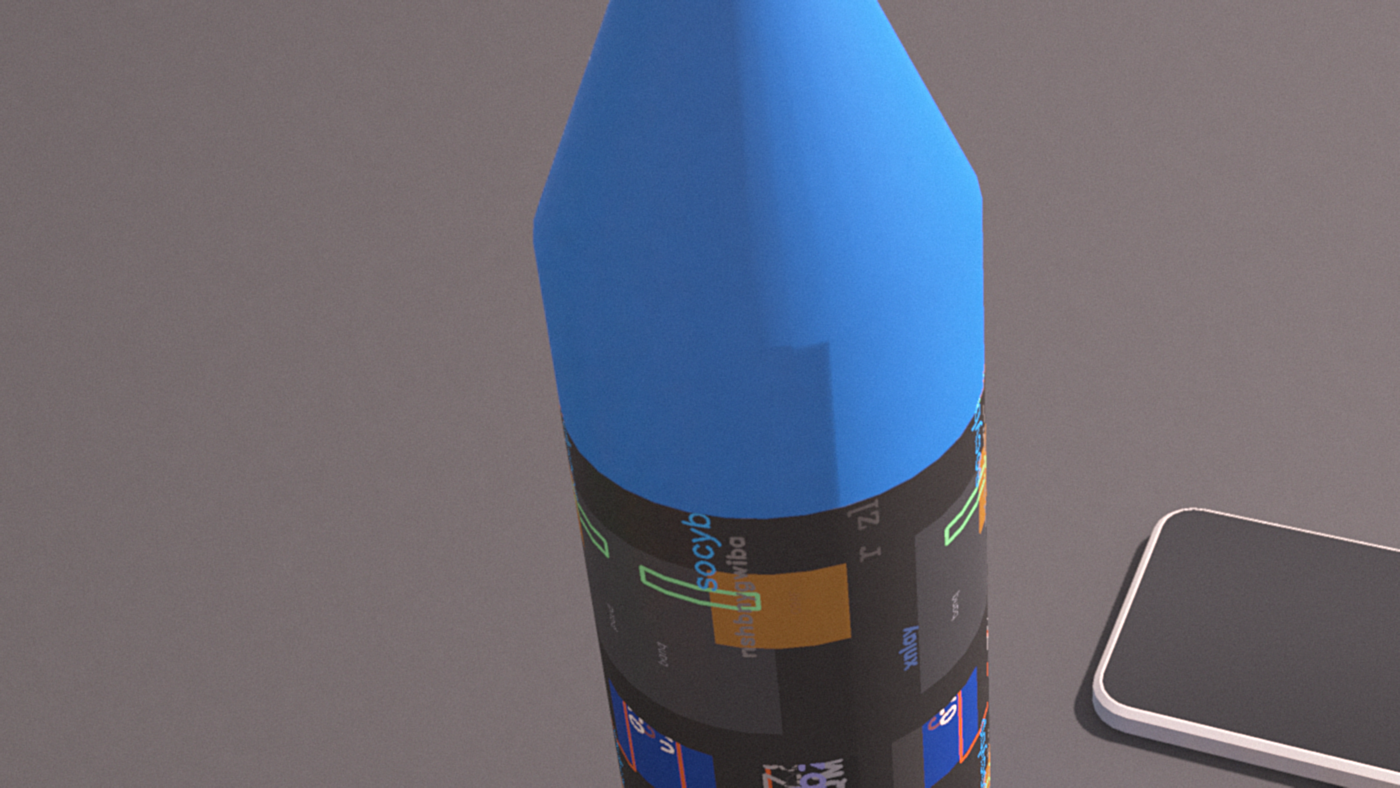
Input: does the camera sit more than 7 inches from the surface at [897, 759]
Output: yes
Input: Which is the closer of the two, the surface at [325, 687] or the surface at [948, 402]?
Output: surface at [948, 402]
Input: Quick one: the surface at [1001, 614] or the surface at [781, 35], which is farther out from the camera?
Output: surface at [1001, 614]
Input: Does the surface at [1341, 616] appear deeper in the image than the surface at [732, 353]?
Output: yes
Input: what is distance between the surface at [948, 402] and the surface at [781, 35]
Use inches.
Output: 2.9
